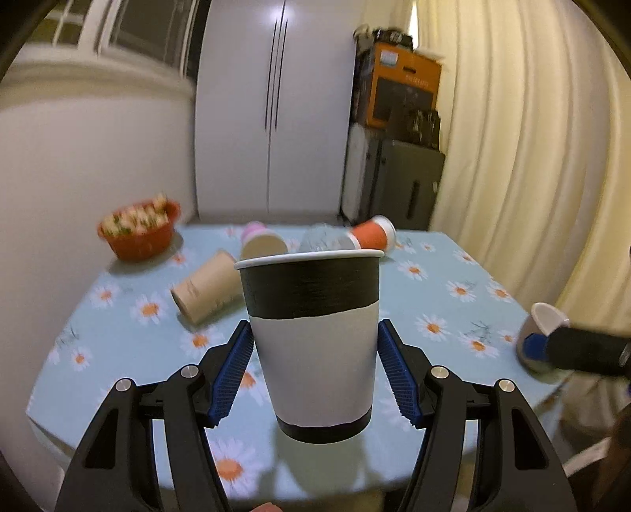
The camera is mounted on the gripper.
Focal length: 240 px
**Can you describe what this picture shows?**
A gripper's two black fingers with blue pads are around a black-and-white cup, with several other cups and a basket in a room with a tall cabinet and cream curtains.

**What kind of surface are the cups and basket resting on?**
A table with a light blue daisy-patterned cover

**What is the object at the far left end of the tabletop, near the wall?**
It is an orange-red basket filled with small pale items.

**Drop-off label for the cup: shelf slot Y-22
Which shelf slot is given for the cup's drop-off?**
Shelf slot Y-22

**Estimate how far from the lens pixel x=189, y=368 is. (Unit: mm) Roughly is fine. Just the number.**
72

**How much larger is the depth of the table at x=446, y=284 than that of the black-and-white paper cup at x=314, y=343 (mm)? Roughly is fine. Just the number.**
313

